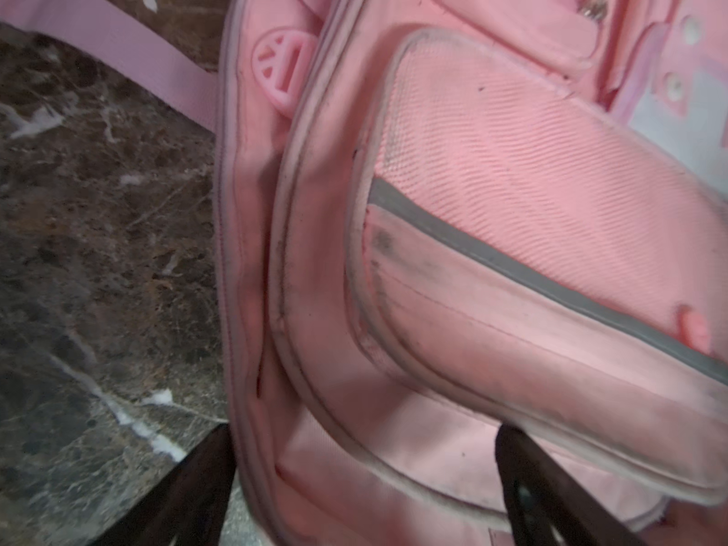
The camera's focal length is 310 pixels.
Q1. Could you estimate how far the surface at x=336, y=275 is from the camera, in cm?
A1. About 11.1 centimeters from the camera.

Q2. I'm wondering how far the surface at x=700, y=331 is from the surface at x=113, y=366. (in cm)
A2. That's roughly 27.1 centimeters.

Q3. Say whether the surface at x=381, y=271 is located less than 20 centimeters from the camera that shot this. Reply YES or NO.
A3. YES

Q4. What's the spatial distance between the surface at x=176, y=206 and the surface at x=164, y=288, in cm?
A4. 3.6 centimeters

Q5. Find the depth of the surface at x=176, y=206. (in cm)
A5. Its depth is about 14.5 centimeters.

